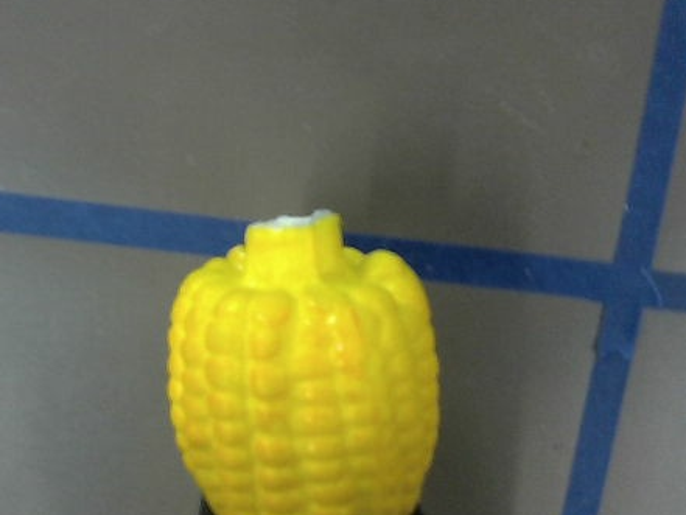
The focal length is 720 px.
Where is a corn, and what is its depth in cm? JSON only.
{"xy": [305, 367], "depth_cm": 11.1}
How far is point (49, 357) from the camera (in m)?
0.19
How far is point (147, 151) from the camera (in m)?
0.18
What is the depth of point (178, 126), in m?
0.18
